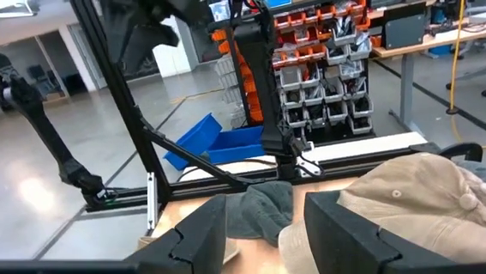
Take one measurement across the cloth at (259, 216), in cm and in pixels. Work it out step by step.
Physical size ≈ 12.8 cm
Endpoints: (259, 184), (259, 237)
Apparent size = 237 - 184 = 53 px
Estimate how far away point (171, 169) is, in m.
2.710
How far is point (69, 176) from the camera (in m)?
0.758
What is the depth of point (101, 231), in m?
2.120
